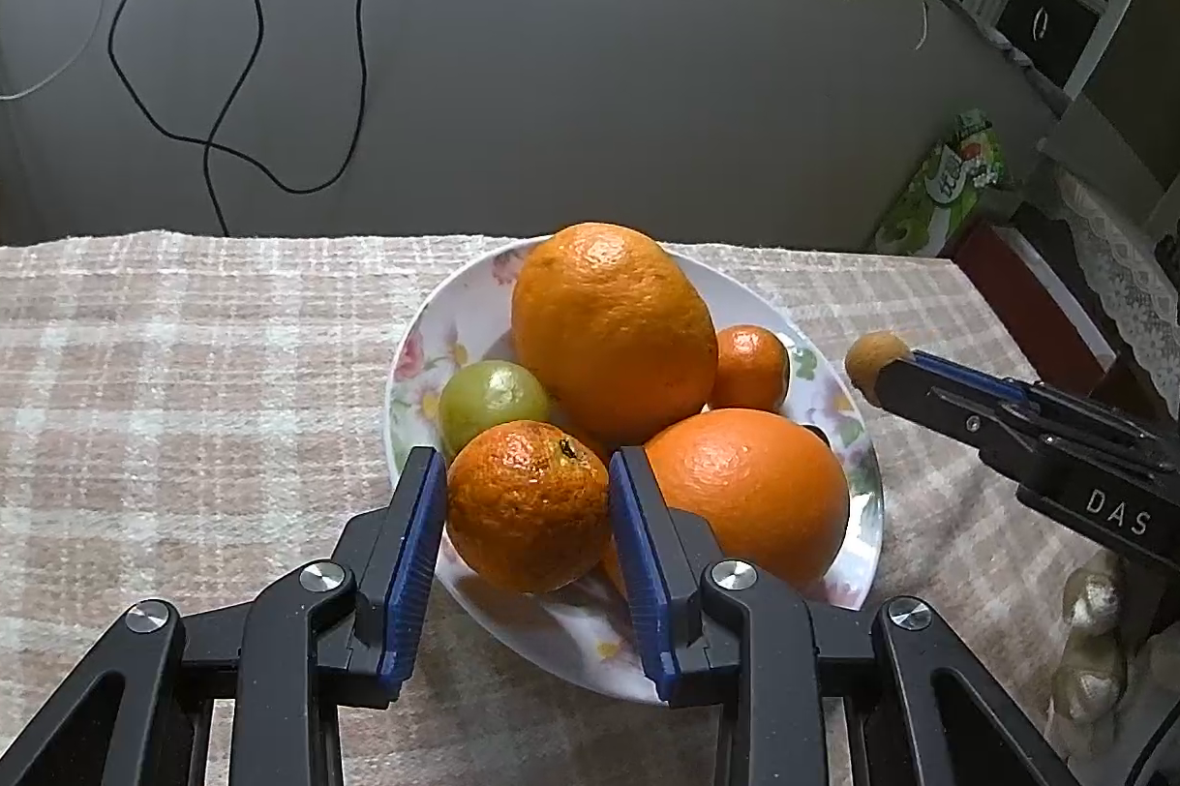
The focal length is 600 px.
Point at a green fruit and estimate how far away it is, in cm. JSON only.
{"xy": [488, 394], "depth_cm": 16.1}
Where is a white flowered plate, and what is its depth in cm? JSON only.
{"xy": [574, 630], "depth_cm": 14.0}
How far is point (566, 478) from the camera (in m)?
0.116
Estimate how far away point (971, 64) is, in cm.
62.9
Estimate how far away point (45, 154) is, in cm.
40.0
